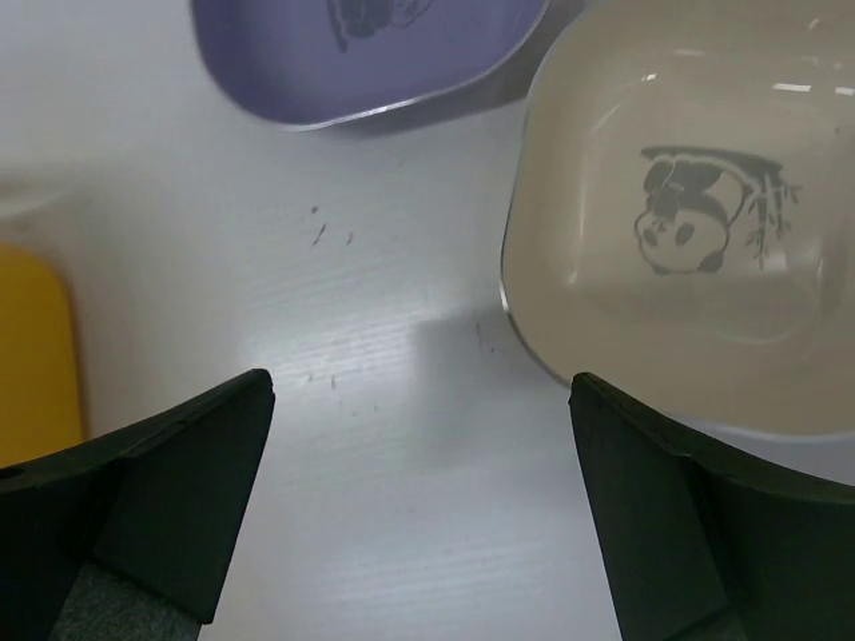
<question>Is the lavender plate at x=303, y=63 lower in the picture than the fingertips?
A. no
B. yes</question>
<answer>A. no</answer>
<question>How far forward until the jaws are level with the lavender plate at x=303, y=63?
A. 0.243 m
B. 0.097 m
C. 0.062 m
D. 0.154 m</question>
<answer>D. 0.154 m</answer>
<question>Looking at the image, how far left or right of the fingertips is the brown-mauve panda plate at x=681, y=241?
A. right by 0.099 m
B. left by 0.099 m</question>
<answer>A. right by 0.099 m</answer>
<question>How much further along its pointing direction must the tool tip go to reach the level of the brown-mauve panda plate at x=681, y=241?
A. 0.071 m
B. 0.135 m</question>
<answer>A. 0.071 m</answer>
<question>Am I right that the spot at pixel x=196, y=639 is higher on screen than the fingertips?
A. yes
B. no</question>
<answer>B. no</answer>
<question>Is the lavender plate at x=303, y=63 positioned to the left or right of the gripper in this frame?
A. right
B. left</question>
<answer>B. left</answer>
